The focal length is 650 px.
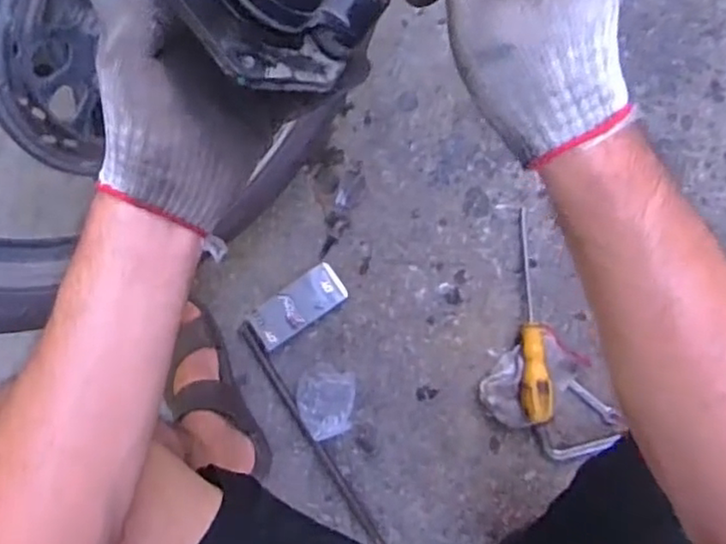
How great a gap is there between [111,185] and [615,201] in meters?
0.237

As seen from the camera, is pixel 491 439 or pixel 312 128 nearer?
pixel 312 128

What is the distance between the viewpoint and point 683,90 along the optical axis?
0.814 m

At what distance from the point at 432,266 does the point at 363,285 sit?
90mm

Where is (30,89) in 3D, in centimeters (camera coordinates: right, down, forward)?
(-23.2, -12.7, 43.7)

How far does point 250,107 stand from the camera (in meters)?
0.361

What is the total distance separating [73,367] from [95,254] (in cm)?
6.0

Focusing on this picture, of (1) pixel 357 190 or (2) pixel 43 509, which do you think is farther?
(1) pixel 357 190

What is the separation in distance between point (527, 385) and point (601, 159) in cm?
54.1

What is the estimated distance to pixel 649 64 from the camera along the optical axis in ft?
2.587

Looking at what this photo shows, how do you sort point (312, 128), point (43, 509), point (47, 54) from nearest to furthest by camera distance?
point (43, 509) → point (47, 54) → point (312, 128)

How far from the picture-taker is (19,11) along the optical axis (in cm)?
40.3

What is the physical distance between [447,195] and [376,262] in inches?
4.83

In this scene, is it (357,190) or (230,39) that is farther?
(357,190)

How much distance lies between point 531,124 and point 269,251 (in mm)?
602

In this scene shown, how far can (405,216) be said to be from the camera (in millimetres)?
837

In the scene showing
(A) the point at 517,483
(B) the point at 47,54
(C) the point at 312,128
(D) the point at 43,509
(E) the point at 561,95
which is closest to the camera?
(E) the point at 561,95

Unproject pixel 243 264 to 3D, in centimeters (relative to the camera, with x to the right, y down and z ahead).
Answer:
(-16.1, -1.0, 85.3)

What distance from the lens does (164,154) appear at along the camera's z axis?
316mm

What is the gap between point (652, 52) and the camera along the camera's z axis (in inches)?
31.09

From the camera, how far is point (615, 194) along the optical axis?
0.285 m

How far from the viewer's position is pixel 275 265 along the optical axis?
855 mm

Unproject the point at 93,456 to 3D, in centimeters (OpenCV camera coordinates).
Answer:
(-14.0, 9.6, 31.9)
